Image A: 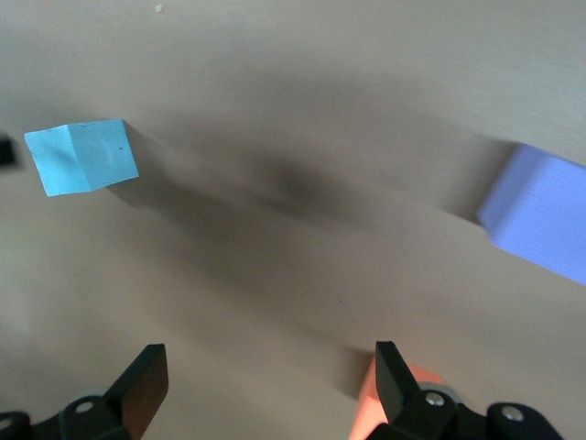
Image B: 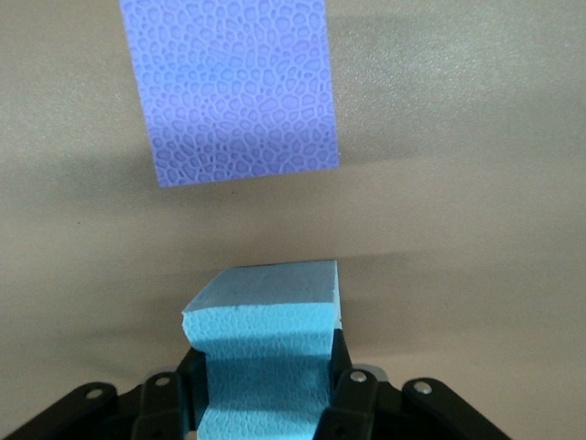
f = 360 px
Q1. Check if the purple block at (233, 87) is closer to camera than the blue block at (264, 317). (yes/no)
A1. no

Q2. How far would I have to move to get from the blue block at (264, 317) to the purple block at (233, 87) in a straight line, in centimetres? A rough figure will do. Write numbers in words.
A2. ten centimetres

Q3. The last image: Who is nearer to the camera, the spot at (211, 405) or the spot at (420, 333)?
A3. the spot at (211, 405)

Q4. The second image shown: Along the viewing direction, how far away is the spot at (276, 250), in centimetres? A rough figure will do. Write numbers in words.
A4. eighteen centimetres

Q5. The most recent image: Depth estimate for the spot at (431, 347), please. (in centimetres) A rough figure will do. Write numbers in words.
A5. nineteen centimetres

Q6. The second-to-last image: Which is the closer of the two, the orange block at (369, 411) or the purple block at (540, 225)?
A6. the purple block

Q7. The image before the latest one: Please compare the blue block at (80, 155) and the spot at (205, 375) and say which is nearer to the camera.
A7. the blue block at (80, 155)

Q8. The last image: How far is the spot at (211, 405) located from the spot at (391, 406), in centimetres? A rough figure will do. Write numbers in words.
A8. seven centimetres

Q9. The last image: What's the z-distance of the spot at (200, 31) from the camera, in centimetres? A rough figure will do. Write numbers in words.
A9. fifteen centimetres

